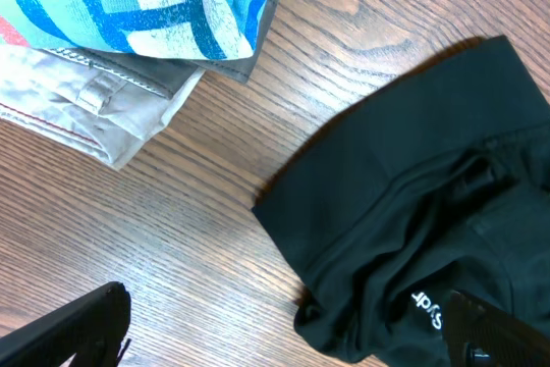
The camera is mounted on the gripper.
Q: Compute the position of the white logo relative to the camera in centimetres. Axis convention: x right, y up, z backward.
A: 8.6, -7.6, -20.8
